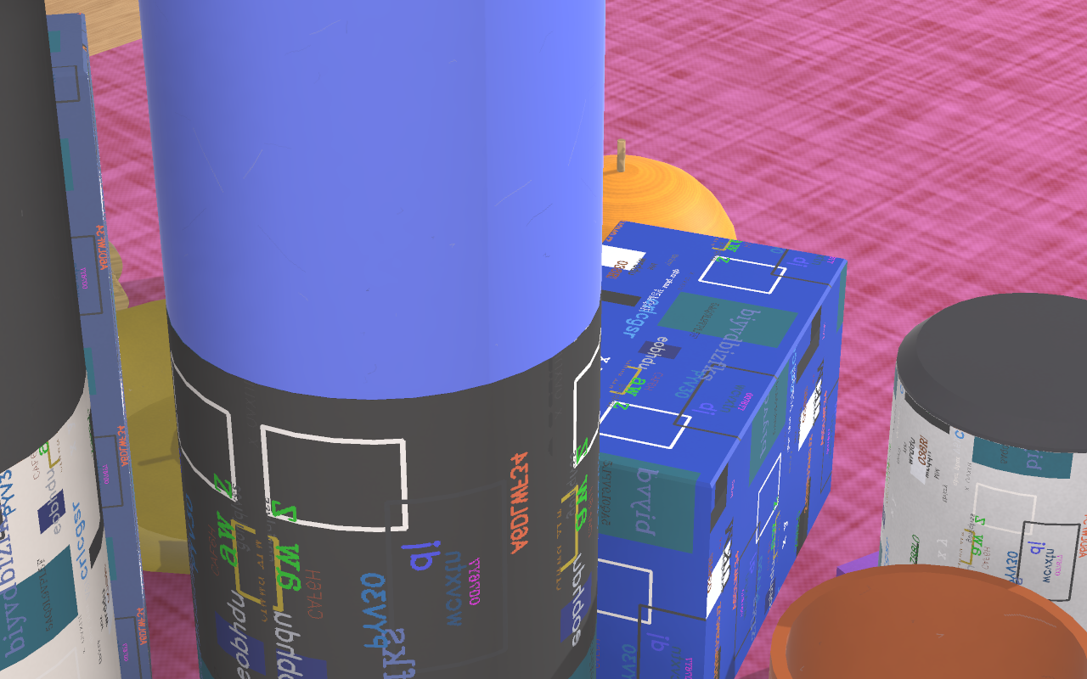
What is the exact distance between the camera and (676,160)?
0.89 m

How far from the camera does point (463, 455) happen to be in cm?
43.9

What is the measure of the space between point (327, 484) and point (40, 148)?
0.09m

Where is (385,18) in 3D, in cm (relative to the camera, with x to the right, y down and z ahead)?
(-2.7, -5.5, 39.2)

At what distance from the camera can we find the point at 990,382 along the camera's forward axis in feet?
1.64

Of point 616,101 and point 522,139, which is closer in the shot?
point 522,139

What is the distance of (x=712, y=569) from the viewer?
558mm

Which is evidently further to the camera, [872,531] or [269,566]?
[872,531]

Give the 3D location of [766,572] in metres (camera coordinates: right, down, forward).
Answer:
(0.060, 0.063, 0.618)

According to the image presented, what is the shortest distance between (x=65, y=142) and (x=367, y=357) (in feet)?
0.39

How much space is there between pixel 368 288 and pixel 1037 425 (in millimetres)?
155

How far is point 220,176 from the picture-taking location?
416mm

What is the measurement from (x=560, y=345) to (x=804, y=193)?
0.43 meters

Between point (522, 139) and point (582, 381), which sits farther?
point (582, 381)

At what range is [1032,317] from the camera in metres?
0.53

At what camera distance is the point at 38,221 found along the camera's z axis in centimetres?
40.1

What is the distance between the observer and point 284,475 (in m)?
0.44

